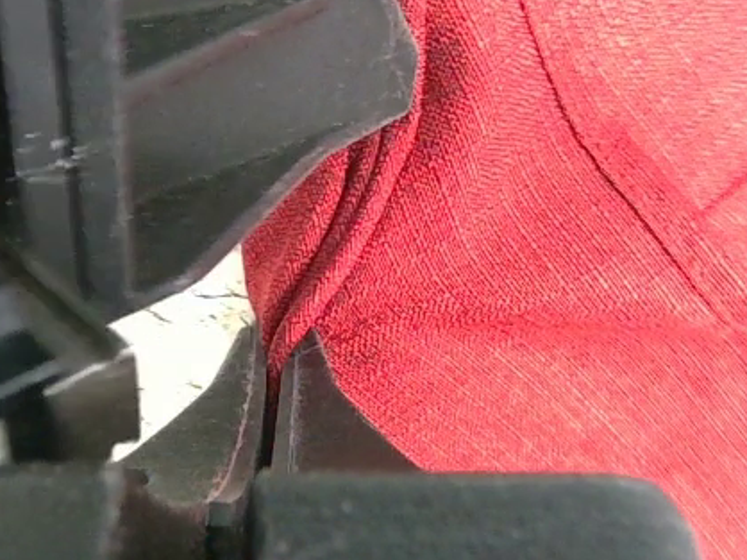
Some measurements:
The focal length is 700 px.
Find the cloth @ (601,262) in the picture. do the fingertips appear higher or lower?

lower

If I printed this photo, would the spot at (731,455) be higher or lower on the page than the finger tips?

lower

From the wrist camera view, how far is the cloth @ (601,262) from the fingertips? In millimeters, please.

roughly 72 mm

